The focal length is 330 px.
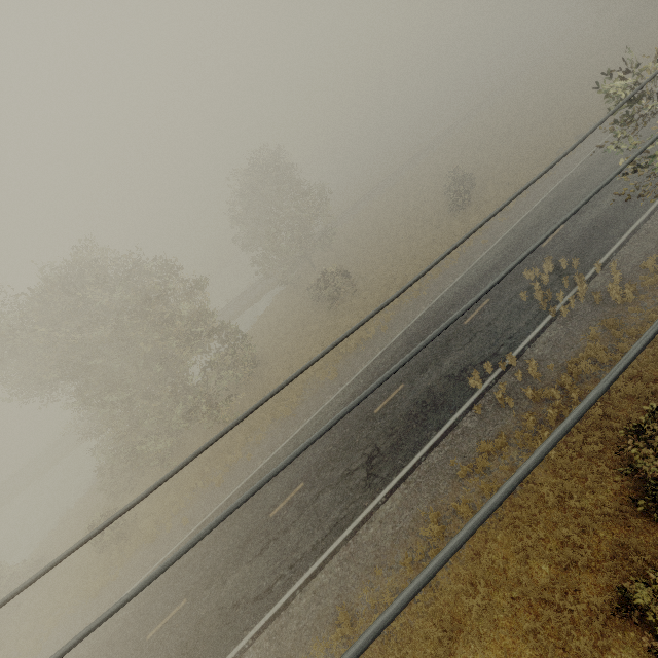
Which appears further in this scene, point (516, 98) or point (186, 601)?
point (516, 98)

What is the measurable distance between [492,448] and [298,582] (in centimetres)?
958

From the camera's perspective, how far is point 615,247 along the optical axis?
691 inches

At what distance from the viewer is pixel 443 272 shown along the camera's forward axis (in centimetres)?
2484

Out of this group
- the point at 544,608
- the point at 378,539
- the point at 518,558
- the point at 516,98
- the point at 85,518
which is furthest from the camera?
the point at 516,98

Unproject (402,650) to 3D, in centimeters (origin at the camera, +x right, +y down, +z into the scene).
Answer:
(234, 1022, 1046)

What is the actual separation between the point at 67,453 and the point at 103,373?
3059cm

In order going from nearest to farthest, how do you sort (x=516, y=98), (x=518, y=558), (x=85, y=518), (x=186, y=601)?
(x=518, y=558) → (x=186, y=601) → (x=85, y=518) → (x=516, y=98)

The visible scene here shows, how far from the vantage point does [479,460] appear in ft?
42.0

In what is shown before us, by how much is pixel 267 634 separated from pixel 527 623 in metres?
9.40

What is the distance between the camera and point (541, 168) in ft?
90.3

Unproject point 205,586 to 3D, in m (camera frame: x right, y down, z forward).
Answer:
(-5.84, 12.14, 15.51)

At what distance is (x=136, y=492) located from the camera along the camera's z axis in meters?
24.7

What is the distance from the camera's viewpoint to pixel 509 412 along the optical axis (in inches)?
557

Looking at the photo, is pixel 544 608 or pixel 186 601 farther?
pixel 186 601

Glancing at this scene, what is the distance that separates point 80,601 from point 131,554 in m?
3.62

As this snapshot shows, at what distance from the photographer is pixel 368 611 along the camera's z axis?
11586 mm

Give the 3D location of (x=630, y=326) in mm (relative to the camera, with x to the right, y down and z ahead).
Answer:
(12934, -110, 14102)

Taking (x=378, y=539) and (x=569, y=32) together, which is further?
(x=569, y=32)

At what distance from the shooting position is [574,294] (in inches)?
659
